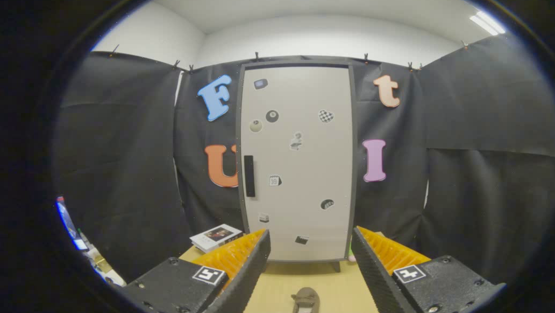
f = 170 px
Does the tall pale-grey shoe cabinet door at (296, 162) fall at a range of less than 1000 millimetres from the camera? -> Yes.
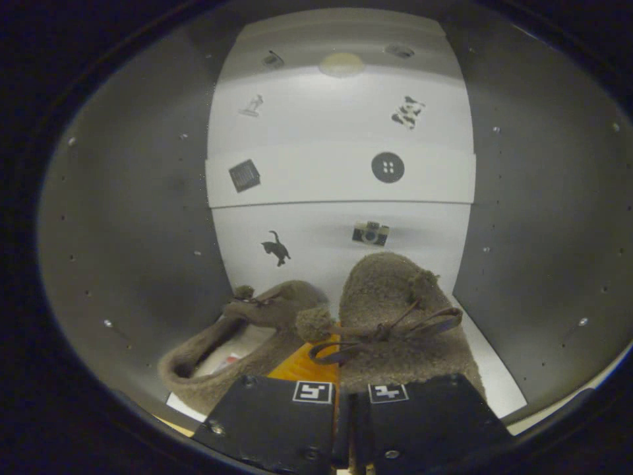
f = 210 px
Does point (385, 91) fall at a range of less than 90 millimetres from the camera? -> No.
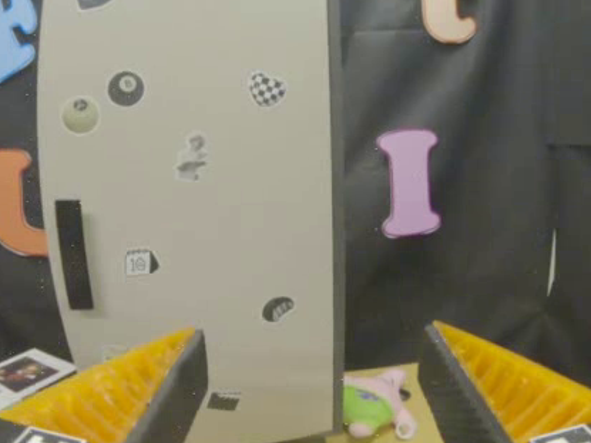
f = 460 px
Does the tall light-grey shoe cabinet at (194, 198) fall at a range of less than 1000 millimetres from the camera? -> Yes.
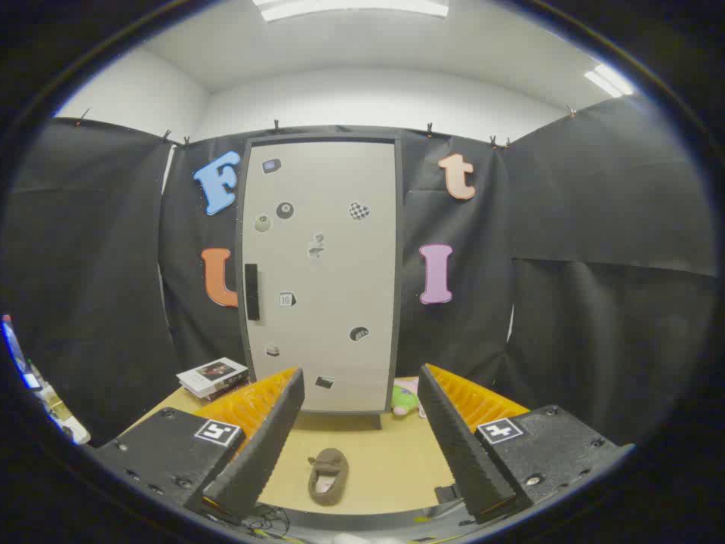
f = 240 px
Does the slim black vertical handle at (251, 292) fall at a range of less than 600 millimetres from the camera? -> Yes.
